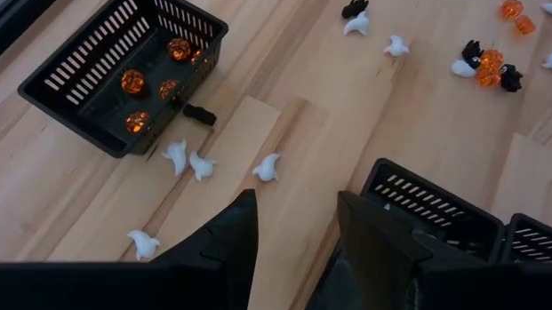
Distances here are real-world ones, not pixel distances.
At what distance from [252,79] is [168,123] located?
99 millimetres

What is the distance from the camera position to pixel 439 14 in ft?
1.142

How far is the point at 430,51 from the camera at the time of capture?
1.088 feet

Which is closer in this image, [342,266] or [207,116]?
[342,266]

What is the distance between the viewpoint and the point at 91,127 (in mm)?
280

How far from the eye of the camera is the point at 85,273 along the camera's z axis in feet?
0.112

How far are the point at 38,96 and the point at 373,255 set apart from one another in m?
0.298

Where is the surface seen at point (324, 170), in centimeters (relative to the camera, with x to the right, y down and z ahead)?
(4.7, 1.5, 28.5)

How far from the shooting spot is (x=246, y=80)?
312 mm

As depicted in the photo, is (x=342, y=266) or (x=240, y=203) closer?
(x=240, y=203)

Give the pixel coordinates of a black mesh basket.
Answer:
[125, 69]

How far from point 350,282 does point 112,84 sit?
1.003 ft

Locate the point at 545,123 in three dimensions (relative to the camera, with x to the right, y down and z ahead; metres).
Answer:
(0.295, -0.035, 0.310)

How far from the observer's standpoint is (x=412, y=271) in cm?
6.0

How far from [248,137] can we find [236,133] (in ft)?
0.043

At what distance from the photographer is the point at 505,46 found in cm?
33.8

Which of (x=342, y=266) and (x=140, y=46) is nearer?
(x=342, y=266)

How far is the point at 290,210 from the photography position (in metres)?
0.272
